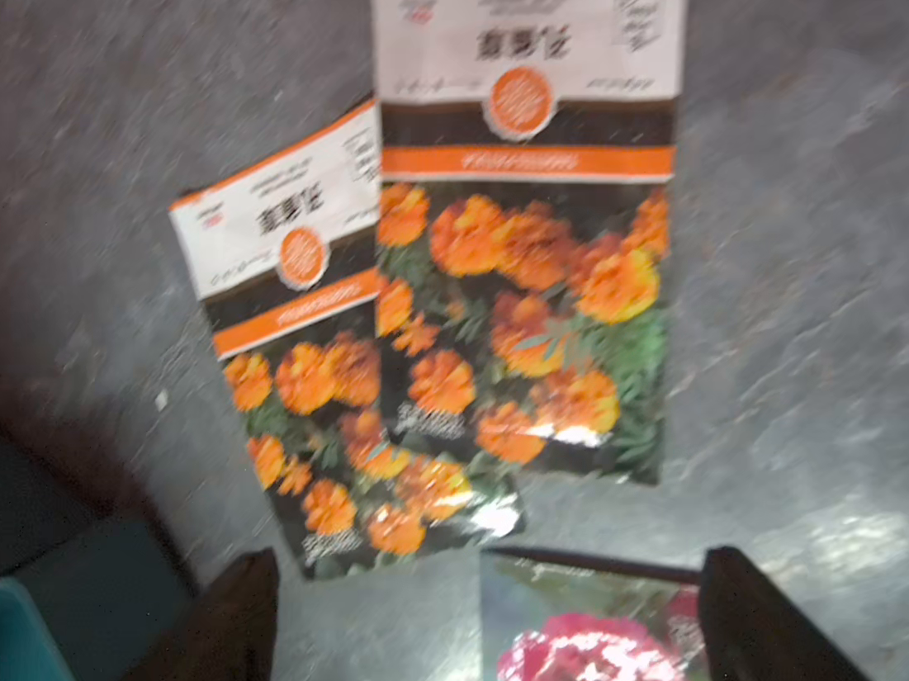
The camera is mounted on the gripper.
Question for the scene: gripper goes 9 centimeters ahead in its facing direction — is the bag at pixel (525, 67) still beyond it? (yes/no) yes
Using the camera on the wrist, should the hand be nudged up or down to point right at the bag at pixel (525, 67)? up
am i left of the bag at pixel (525, 67)
(yes/no) yes
